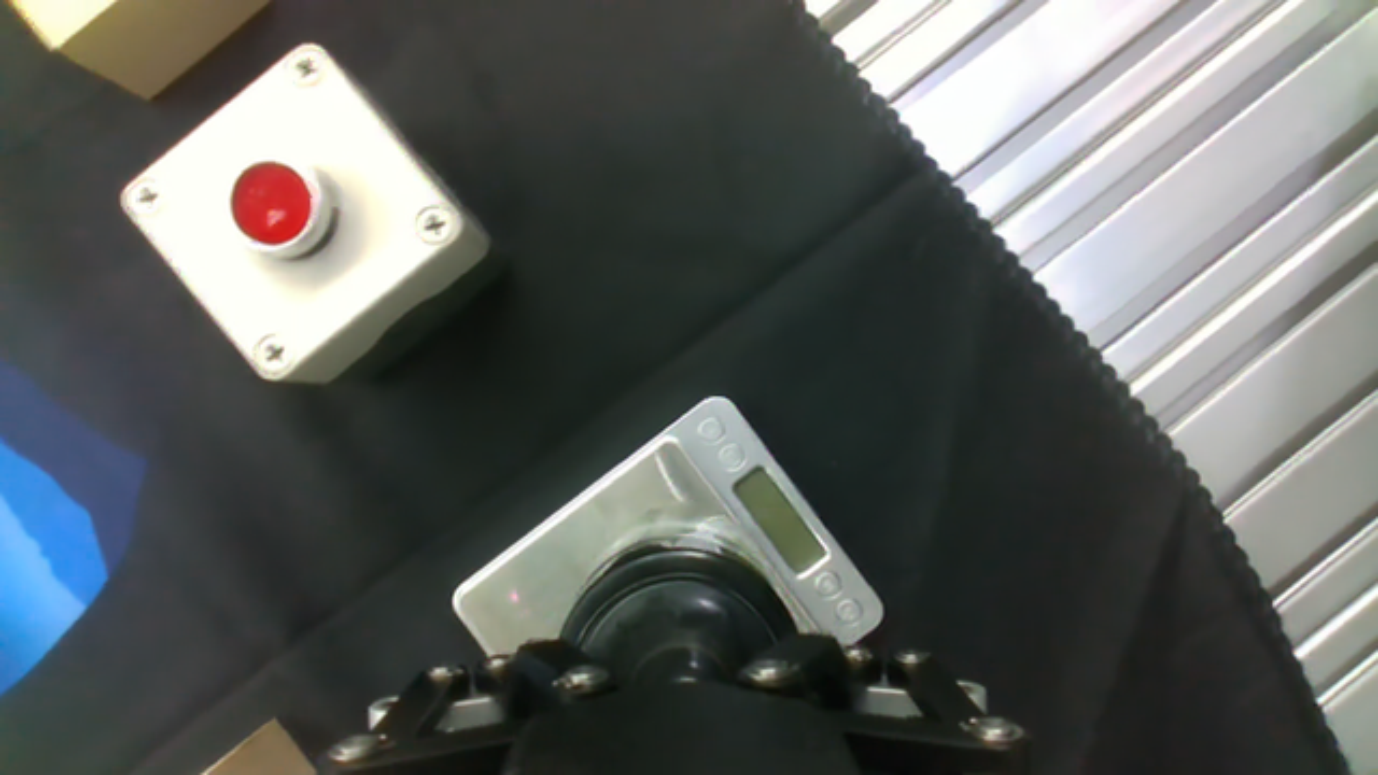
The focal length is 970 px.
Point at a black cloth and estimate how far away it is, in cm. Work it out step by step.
Location: (758, 261)
Edge pixels: (43, 385), (1122, 387)
Span in the image = sqrt((1122 - 43)^2 + (387 - 385)^2) = 1079 px
True span ≈ 40.9 cm
Distance from the camera = focal length * true span / span in the image = 970 * 40.9 / 1079 = 36.8 cm
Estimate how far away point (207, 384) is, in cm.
36.9
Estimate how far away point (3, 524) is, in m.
0.367
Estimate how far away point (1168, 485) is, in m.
0.372
